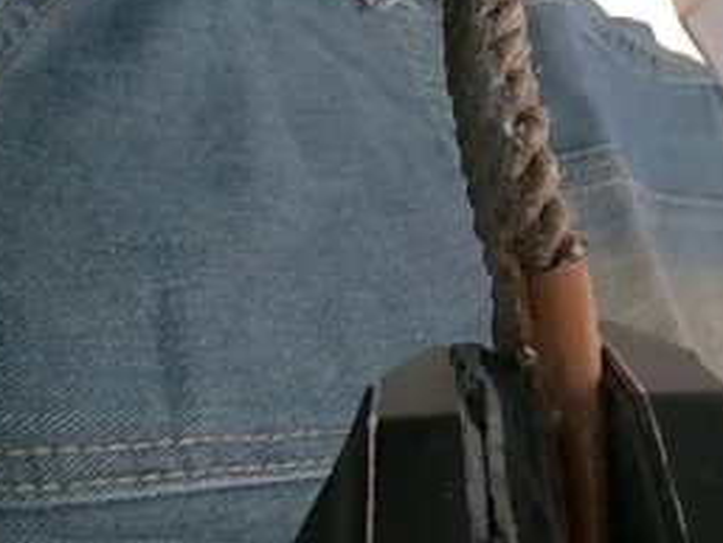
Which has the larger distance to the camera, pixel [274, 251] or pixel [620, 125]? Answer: pixel [620, 125]
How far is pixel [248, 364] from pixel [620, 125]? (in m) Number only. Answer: 0.234
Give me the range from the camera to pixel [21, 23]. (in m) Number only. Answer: 0.210
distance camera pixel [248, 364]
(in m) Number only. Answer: 0.215
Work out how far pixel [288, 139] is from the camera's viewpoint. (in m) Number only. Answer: 0.259
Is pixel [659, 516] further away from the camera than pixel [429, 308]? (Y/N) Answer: N
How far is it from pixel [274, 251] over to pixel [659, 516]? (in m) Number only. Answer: 0.177
